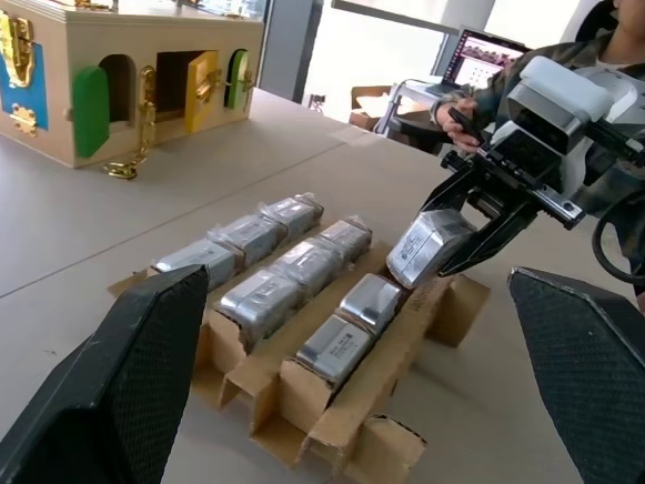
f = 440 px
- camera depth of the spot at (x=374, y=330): 233 millimetres
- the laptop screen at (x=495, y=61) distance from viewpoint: 1430 millimetres
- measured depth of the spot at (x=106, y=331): 68 millimetres
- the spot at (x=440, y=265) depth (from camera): 267 millimetres
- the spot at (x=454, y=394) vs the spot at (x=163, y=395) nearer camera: the spot at (x=163, y=395)
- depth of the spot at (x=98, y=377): 59 millimetres
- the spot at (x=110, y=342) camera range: 65 millimetres
